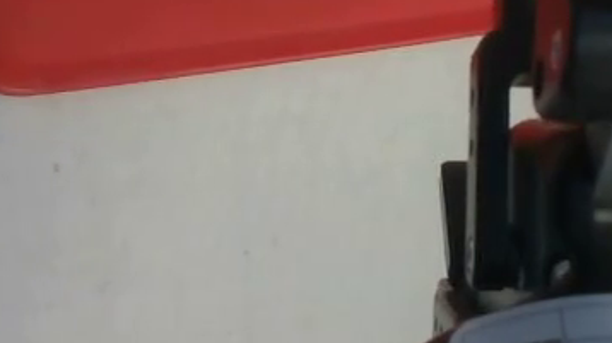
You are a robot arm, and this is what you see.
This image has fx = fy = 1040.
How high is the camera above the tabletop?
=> The camera is at 45 centimetres.
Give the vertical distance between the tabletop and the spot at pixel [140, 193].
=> It's 0 centimetres up.
